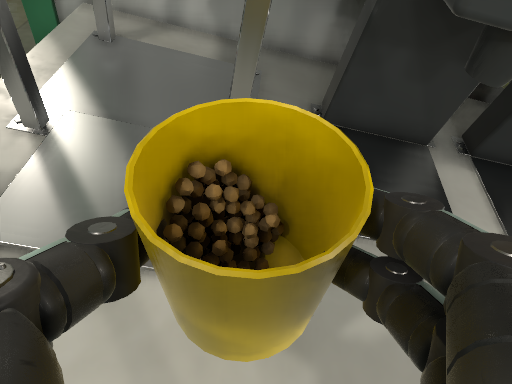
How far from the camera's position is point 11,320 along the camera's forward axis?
72 millimetres

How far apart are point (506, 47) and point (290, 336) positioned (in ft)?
0.90

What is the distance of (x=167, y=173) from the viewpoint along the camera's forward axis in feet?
0.46

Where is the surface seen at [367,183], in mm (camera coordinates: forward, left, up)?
(109, -38, 3)

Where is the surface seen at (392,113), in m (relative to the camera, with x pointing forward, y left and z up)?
(0.457, -0.192, 0.111)

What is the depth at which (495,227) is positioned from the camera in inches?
16.56

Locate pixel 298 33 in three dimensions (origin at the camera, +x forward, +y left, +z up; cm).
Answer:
(57.0, -7.5, 27.9)

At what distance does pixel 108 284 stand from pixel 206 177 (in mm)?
63

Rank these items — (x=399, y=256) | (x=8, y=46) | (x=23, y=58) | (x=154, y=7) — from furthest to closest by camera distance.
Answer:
(x=154, y=7) > (x=23, y=58) > (x=8, y=46) > (x=399, y=256)

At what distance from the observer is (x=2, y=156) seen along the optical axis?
0.34m

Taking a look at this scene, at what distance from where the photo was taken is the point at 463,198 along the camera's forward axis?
443mm

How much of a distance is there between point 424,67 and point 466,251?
390 mm

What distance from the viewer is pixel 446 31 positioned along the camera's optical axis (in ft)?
1.21

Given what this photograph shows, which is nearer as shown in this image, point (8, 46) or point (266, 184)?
point (266, 184)

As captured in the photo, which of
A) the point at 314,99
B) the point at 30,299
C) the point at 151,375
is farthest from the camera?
the point at 314,99

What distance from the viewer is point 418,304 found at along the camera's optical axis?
0.371ft

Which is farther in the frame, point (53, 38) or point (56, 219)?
point (53, 38)

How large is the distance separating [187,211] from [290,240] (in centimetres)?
7.1

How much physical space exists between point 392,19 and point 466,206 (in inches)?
10.19

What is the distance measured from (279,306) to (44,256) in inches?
2.89

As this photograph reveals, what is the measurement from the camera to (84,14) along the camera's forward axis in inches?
21.17

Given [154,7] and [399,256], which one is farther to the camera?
[154,7]

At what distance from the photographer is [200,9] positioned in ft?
1.82
